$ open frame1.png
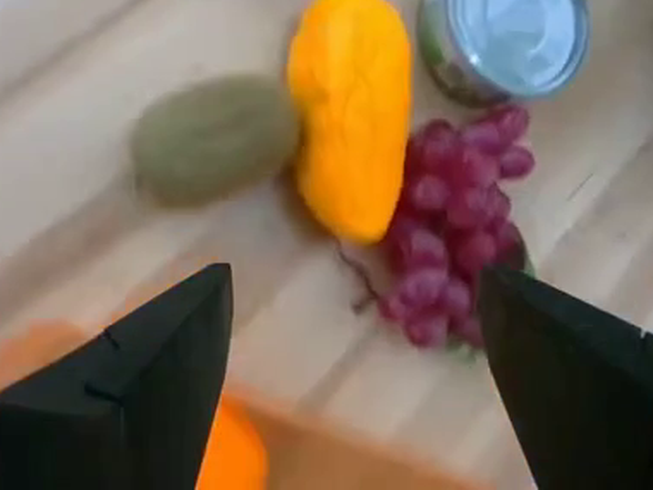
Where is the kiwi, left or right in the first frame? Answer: Left
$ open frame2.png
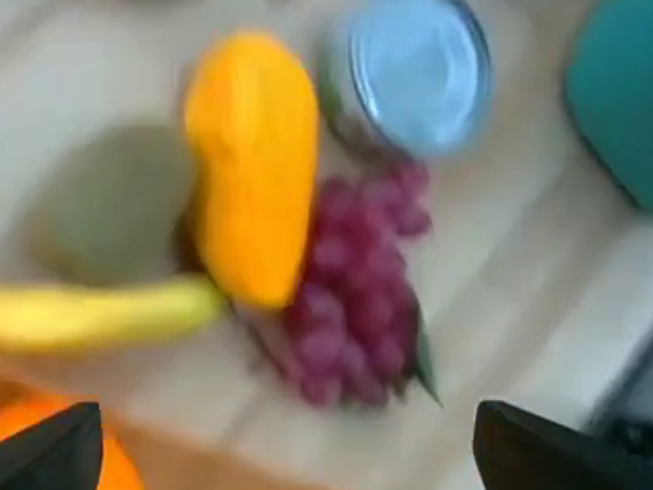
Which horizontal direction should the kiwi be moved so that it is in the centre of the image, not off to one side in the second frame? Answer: Right
